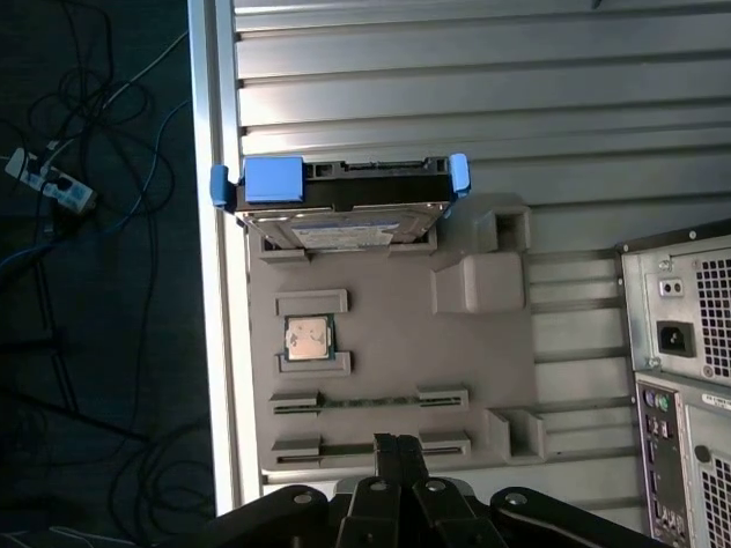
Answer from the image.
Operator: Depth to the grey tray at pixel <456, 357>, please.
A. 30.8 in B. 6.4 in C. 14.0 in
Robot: C.
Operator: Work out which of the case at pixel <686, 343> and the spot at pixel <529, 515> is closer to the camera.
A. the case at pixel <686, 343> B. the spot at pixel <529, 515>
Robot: B.
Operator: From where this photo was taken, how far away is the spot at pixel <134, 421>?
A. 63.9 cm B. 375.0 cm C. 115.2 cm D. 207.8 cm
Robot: C.
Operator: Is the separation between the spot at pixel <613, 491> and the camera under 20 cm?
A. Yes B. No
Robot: B.
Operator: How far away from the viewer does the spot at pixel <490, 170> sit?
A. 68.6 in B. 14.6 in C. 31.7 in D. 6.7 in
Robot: B.
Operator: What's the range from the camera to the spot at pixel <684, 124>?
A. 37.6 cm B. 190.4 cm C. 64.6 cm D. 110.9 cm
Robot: A.
